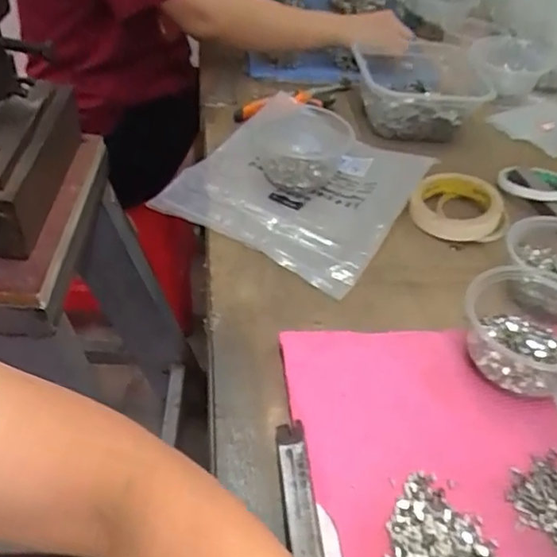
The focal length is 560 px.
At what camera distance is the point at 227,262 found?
1.798 ft

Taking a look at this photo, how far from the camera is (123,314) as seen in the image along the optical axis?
1034 mm

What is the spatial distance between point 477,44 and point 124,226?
0.605 m

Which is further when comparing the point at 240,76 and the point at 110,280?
the point at 110,280

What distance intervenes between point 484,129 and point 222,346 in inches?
18.81

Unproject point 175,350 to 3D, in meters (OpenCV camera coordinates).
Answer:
(-0.201, 0.139, 1.106)

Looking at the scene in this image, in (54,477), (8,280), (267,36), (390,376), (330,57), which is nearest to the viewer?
(54,477)

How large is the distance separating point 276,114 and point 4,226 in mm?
354

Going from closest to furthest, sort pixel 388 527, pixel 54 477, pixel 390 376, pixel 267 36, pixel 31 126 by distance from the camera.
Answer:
pixel 54 477
pixel 388 527
pixel 390 376
pixel 31 126
pixel 267 36

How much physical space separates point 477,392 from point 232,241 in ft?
0.874

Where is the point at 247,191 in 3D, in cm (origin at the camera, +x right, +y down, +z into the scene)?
(-3.5, -9.7, 63.4)

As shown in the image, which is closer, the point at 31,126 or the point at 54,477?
the point at 54,477

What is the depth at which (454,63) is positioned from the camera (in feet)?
2.929

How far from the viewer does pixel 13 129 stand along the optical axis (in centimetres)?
60.4

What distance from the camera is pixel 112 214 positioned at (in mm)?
828

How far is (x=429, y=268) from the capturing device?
22.71 inches

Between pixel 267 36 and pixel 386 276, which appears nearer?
pixel 386 276

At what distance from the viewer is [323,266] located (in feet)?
1.838

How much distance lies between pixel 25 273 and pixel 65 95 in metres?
0.258

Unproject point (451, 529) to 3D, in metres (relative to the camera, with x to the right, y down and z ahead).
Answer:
(0.114, 0.165, 0.373)

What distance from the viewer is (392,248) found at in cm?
59.1

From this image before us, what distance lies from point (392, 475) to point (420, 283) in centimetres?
22.1

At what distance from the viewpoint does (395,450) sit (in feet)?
1.355
